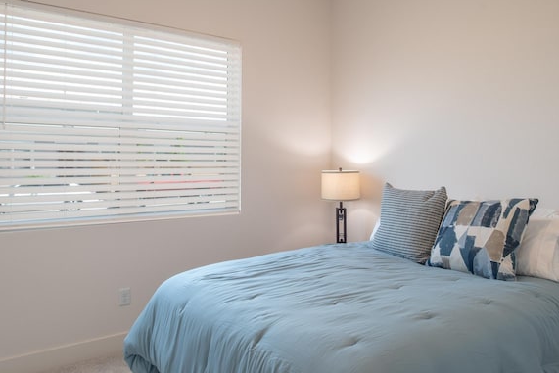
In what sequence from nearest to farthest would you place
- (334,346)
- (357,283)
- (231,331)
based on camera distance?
(334,346) < (231,331) < (357,283)

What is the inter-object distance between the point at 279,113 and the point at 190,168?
937 mm

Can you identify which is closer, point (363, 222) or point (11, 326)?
point (11, 326)

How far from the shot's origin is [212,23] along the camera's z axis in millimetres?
3238

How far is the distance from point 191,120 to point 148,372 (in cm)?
181

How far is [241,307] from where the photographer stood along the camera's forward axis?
166 cm

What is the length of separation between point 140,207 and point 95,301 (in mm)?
694

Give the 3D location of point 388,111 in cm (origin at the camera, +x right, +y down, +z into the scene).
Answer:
(88, -61, 341)

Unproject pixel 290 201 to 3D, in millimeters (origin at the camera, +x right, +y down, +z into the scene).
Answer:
(96, 130, 3716)

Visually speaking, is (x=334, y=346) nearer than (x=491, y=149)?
Yes

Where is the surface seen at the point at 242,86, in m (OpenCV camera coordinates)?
(-0.30, -0.81, 3.40)

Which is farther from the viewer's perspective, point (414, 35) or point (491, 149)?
point (414, 35)

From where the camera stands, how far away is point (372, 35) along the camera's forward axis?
3.53 m

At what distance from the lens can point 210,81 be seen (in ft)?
10.8

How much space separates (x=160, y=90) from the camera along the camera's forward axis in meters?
3.06

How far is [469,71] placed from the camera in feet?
9.26

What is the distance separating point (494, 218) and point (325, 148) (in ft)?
6.48

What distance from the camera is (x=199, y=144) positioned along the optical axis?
10.7 ft

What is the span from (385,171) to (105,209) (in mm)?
2153

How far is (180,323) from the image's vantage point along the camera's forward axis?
1.83 metres

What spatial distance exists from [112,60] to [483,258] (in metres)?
2.59

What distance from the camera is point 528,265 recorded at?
2127mm

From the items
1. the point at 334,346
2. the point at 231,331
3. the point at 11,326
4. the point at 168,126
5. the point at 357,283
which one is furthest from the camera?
the point at 168,126
